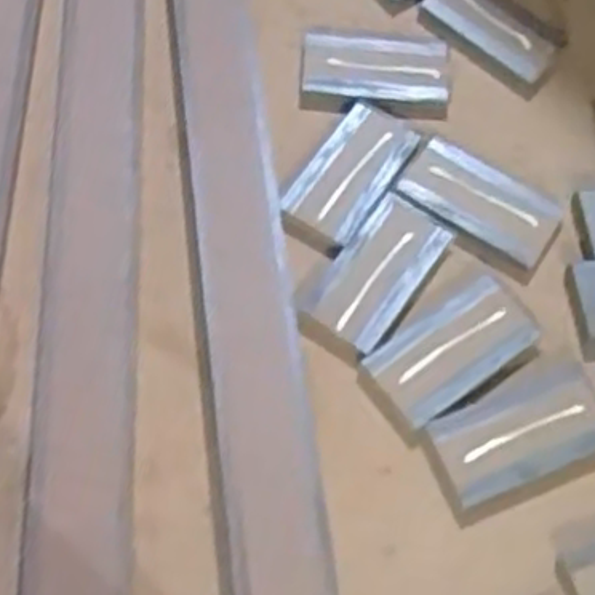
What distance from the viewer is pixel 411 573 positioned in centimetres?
44.2

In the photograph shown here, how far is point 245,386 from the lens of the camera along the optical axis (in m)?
0.461

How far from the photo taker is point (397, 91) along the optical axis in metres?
0.540

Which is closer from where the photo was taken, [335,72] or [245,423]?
[245,423]

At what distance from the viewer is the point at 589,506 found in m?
0.455

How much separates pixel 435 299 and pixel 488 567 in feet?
0.407

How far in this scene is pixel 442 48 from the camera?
0.559m

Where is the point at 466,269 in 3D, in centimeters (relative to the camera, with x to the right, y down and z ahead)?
(8.3, -1.4, 50.6)

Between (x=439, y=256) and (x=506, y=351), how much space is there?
57 mm

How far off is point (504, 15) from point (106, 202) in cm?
24.5

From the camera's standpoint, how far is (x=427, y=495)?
0.458 meters

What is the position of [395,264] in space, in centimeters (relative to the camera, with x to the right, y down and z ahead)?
(4.7, -1.6, 49.4)

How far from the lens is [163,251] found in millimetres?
499

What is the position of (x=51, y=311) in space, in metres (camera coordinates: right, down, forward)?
(-0.109, 0.005, 0.470)

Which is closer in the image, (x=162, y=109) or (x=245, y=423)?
(x=245, y=423)

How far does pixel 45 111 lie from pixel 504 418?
0.272m

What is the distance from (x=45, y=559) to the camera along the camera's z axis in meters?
0.422

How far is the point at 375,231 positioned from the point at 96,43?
18.5 centimetres

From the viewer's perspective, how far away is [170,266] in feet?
1.627

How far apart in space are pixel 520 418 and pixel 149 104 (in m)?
0.245
